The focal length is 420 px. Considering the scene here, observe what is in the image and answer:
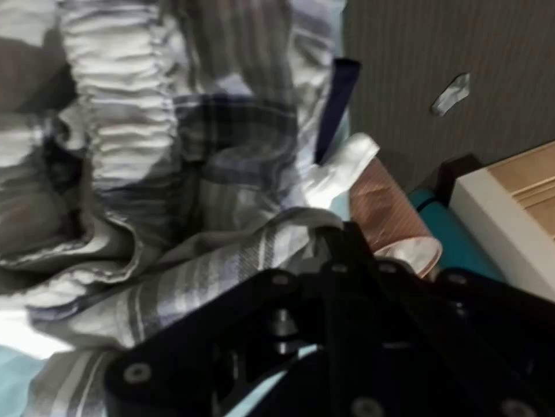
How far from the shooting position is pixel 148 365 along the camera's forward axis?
86 millimetres

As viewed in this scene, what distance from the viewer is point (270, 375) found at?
0.384ft

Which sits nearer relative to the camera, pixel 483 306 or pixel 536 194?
pixel 483 306

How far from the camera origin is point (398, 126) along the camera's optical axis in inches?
63.65

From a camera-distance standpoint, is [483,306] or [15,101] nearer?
[483,306]

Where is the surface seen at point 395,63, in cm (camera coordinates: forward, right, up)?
(139.9, 38.3, 47.1)

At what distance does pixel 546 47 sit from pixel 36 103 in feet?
5.847

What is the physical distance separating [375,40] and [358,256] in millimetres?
1310

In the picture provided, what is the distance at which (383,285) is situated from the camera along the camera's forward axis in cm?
12.0

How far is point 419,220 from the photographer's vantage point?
1450mm

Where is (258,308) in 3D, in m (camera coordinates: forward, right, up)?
(0.107, -0.005, -0.025)

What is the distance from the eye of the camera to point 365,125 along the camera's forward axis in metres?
1.556

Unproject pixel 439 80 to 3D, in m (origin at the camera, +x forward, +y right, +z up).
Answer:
(1.516, 0.570, 0.449)

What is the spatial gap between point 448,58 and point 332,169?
4.225 ft

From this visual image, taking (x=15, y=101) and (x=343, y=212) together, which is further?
(x=343, y=212)

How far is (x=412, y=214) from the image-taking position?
146.4 cm

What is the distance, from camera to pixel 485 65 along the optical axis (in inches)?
60.33

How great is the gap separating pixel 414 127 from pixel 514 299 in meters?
1.643

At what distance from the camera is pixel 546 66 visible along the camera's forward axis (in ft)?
5.365

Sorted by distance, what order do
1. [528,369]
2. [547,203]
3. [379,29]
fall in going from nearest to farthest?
[528,369] < [379,29] < [547,203]

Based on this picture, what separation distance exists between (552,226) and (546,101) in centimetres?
51.3

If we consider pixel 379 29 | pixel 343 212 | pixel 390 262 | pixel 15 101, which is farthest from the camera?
pixel 379 29

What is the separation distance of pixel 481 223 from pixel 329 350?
1.902 m
